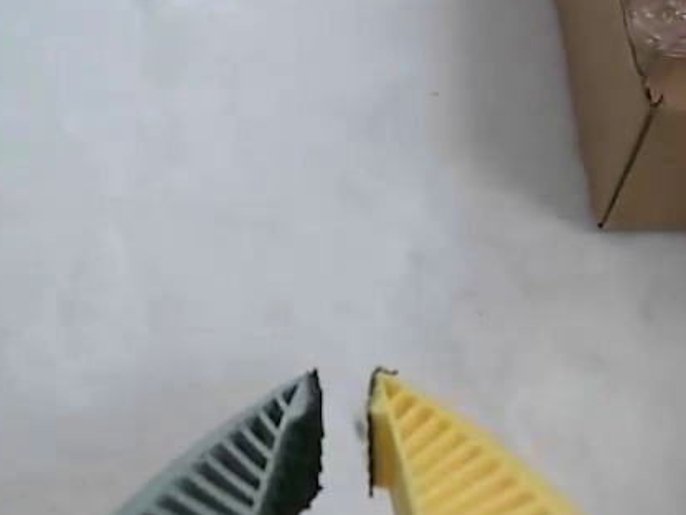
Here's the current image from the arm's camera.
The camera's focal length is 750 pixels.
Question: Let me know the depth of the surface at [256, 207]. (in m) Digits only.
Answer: 0.203

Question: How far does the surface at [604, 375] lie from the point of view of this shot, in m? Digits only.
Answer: 0.184

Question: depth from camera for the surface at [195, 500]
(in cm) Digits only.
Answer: 9.9

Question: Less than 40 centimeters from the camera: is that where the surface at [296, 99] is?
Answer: yes

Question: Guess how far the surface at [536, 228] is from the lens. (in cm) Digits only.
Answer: 20.1

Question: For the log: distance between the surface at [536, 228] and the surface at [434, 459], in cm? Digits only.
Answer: 10.5

